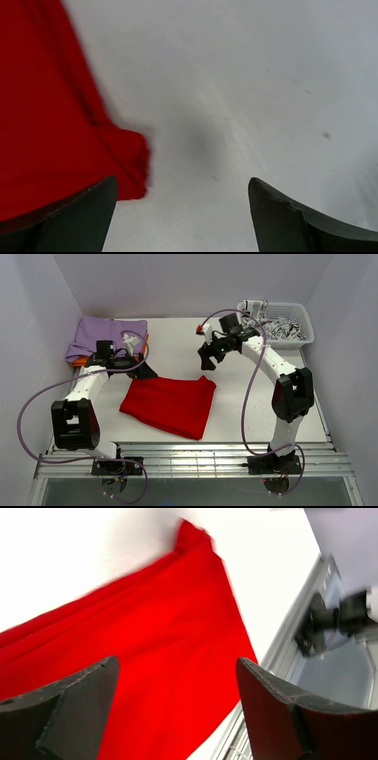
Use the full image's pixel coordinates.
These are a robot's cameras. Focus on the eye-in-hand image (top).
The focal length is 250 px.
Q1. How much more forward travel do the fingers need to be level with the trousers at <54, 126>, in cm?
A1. ~11.8 centimeters.

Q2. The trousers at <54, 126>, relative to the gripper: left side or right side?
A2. Left.

